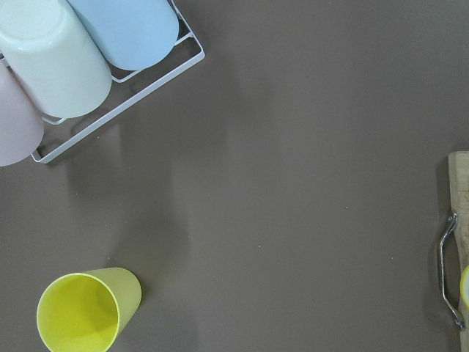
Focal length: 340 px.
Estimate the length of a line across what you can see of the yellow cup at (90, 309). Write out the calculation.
Real size ≈ 8.7 cm
Edge pixels: (37, 309), (135, 309)
Size in pixels = 135 - 37 = 98 px
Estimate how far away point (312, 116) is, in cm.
37.0
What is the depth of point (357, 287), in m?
0.352
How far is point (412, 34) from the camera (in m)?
0.367
